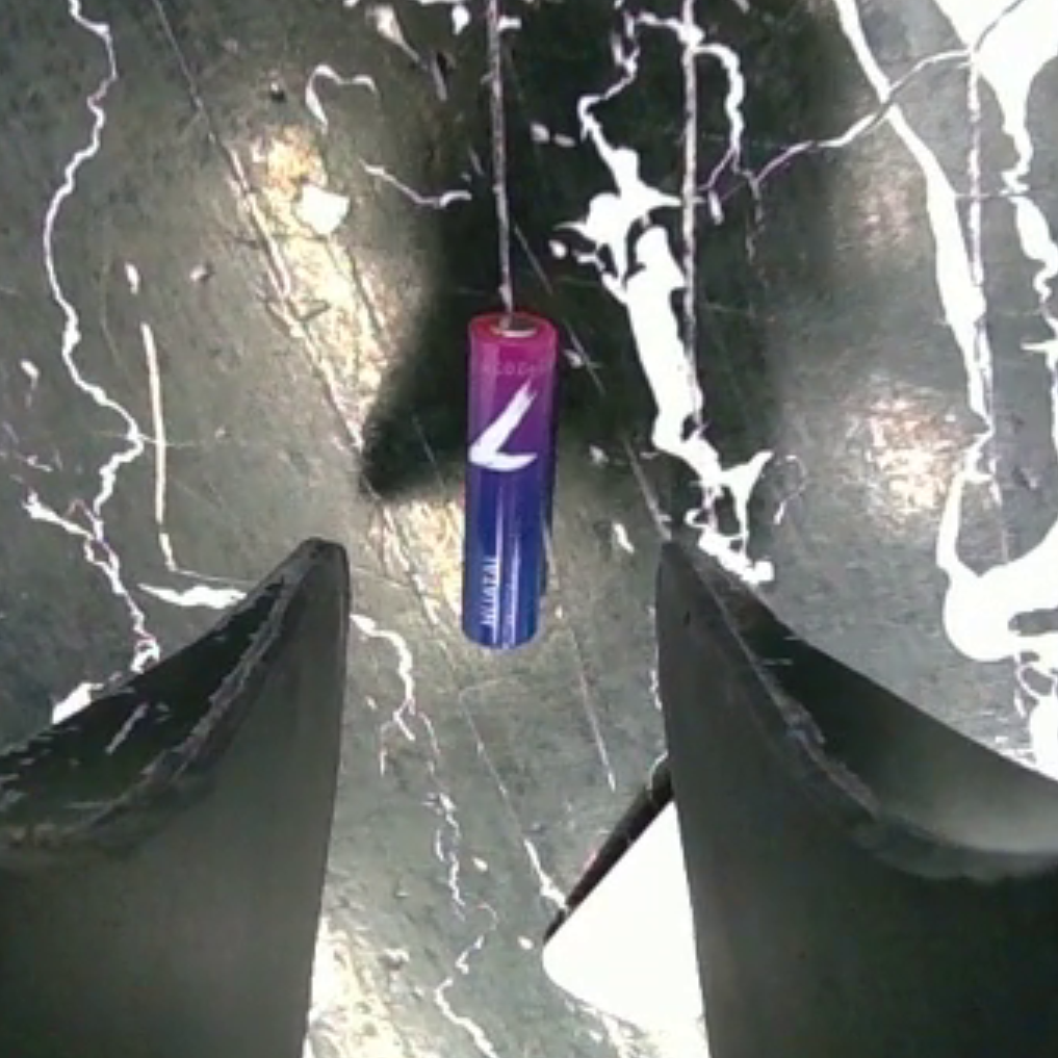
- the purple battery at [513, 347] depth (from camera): 14.3 centimeters
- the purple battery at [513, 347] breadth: 1.0 centimeters
